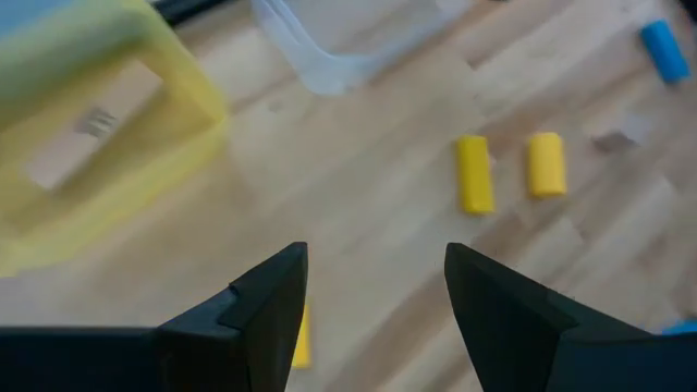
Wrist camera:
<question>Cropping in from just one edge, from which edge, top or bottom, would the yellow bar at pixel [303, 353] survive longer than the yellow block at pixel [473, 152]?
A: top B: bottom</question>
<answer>A: top</answer>
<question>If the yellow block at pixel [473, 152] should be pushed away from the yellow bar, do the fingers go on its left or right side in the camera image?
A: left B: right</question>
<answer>A: left</answer>
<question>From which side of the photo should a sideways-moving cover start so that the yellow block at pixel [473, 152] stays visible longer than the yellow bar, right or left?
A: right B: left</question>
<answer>B: left</answer>
